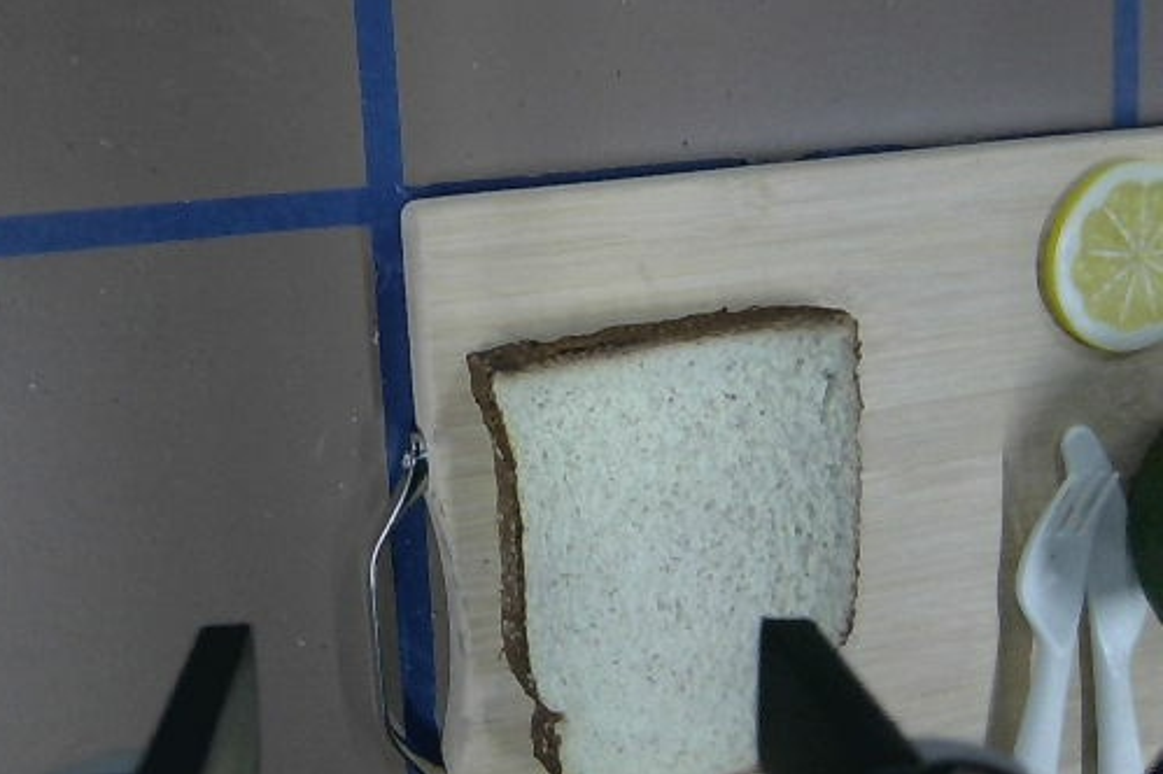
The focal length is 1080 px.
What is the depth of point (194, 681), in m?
0.133
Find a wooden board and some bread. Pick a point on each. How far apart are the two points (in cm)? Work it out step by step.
Wooden board: at (698, 241), depth: about 29.7 cm
Bread: at (679, 544), depth: about 29.5 cm
Difference across the image: about 8.3 cm
Depth difference = 29.7 - 29.5 = 0.2 cm
Straight-line distance = sqrt(difference across the image^2 + depth difference^2) = sqrt(8.3^2 + 0.2^2) = 8.3 cm
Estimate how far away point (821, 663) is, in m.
0.135
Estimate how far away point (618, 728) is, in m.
0.300
